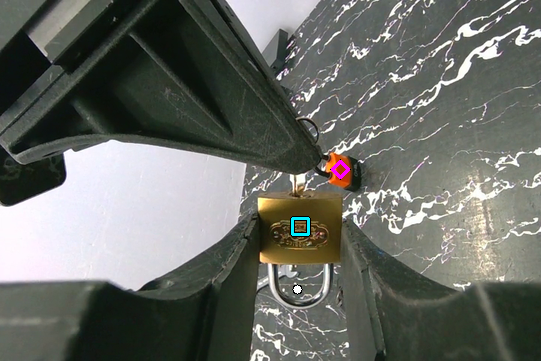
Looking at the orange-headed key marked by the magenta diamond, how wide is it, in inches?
1.9 inches.
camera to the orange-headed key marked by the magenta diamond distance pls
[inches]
16.4 inches.
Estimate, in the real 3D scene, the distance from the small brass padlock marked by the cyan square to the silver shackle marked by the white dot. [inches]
14.9 inches.
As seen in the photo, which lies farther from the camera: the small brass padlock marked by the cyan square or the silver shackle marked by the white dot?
The silver shackle.
